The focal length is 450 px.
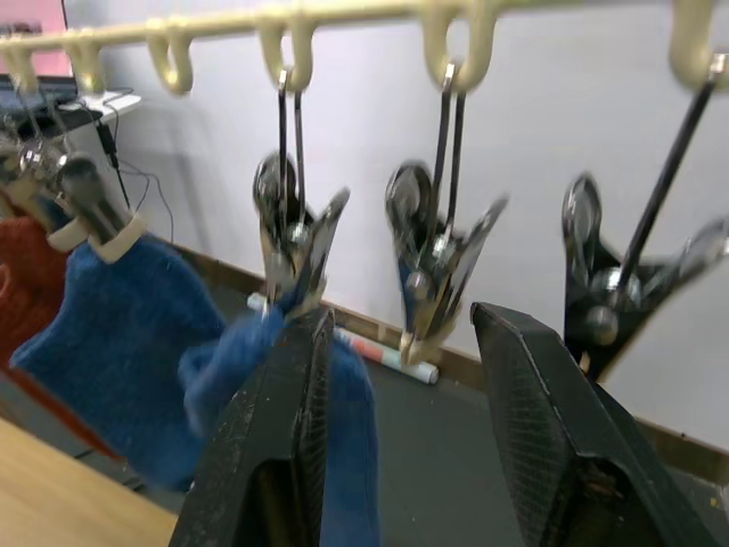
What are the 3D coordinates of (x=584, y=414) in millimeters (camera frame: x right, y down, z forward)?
(31, 20, 63)

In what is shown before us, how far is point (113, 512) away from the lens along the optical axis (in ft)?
0.94

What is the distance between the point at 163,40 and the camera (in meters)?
0.14

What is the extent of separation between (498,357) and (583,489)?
0.03 m

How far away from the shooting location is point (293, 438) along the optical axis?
0.06 meters

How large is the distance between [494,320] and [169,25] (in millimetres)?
128

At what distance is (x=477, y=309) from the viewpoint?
4.12 inches

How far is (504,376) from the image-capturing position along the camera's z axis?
0.282ft

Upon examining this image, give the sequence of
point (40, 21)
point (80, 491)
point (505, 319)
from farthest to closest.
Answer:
point (40, 21), point (80, 491), point (505, 319)

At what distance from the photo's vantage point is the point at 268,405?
6.8 cm

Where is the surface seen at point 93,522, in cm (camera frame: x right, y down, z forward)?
(-17.3, 15.9, 28.1)

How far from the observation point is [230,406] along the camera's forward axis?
6.9cm

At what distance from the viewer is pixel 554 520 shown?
0.216 ft

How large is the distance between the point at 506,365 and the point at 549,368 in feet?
0.04

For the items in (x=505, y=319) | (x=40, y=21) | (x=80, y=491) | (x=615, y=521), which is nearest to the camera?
(x=615, y=521)

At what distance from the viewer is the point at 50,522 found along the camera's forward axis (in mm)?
281

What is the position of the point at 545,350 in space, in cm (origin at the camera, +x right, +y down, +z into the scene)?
(3.0, 1.3, 7.5)

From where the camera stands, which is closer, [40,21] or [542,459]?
[542,459]

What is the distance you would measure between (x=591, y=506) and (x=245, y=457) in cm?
4.8

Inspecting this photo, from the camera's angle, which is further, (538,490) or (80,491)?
(80,491)

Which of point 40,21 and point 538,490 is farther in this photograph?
point 40,21
